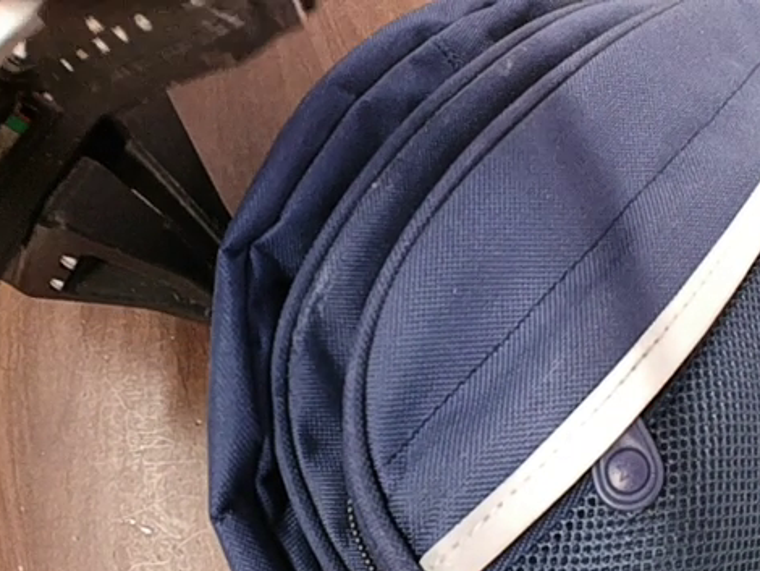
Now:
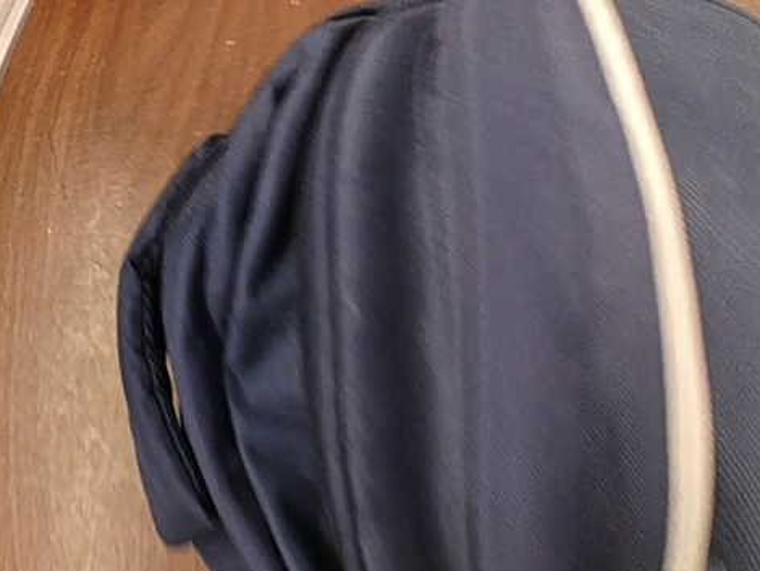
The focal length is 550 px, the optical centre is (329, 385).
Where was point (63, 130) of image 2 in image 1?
[3, 445]
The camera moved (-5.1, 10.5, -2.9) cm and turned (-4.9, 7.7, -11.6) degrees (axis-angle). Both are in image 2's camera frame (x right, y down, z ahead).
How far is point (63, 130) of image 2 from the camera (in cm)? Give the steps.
In image 1: (3, 445)
Lens distortion: too large to triangulate
Estimated depth: about 23.6 cm
